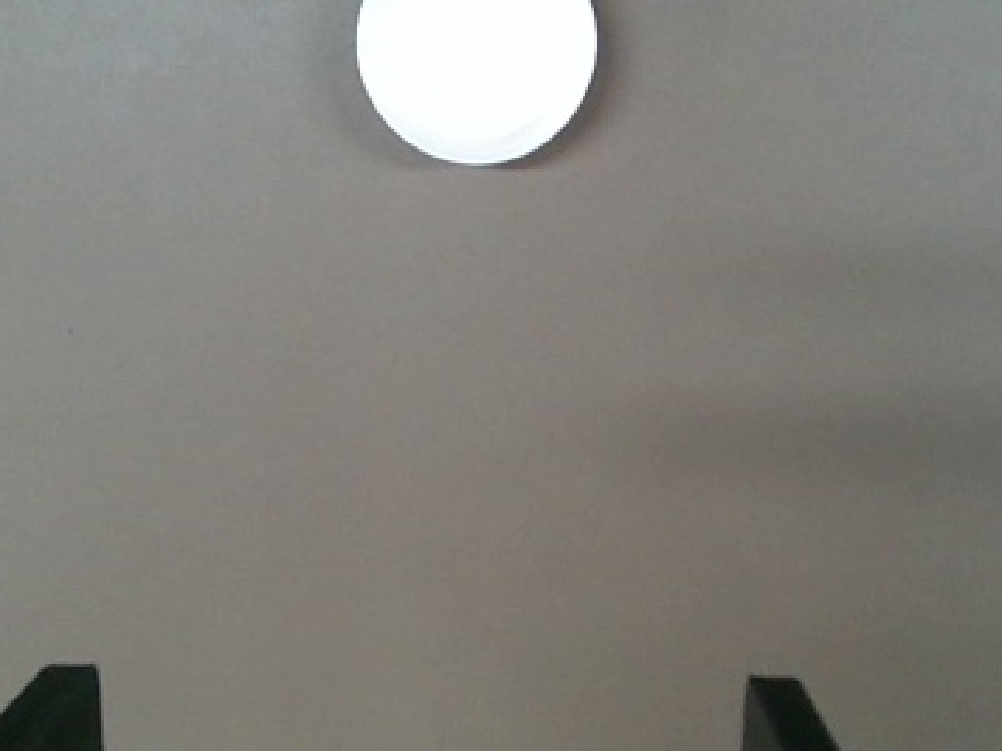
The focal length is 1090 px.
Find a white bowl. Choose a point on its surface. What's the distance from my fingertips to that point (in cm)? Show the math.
Where the fingertips would meet: at (424, 739), depth ≈ 16.4 cm
White bowl: at (474, 18), depth ≈ 57.3 cm
Forward = object depth - fingertip depth = 57.3 - 16.4 = 40.9 cm
Right of the fingertips ≈ 0.1 cm
Down from the fingertips ≈ -22.5 cm
Straight-line distance = √(forward² + right² + down²) = √(40.9² + 0.1² + (-22.5)²) = 46.7 cm
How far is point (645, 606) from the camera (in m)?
0.635
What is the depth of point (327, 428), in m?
0.625
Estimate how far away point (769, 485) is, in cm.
62.0
